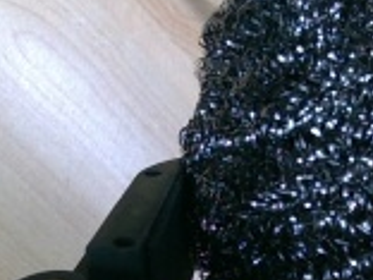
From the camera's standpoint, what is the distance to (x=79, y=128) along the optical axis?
0.782ft

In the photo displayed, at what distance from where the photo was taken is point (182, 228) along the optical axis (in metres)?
0.092

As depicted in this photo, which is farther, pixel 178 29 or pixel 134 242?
pixel 178 29

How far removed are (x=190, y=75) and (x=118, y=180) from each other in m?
0.056

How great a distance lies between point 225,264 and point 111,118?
159mm

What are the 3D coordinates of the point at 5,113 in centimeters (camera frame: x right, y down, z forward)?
(-7.7, -1.1, 24.5)

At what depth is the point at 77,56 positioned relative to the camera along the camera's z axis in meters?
0.236

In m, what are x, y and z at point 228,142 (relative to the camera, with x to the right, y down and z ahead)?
(0.007, 0.000, 0.083)

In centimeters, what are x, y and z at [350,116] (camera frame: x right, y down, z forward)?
(2.5, -0.4, 7.6)

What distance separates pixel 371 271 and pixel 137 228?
0.036m

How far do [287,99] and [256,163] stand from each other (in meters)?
0.011

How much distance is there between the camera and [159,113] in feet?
0.756

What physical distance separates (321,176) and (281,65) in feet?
0.062

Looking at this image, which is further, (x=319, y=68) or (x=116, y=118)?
(x=116, y=118)

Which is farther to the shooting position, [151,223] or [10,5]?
[10,5]

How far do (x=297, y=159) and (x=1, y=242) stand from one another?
0.204 m

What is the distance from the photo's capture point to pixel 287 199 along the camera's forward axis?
0.254 ft

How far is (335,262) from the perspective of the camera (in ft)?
0.250

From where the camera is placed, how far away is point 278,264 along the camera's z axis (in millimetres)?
79

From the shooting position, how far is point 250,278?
0.081 meters

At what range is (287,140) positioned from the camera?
0.256ft
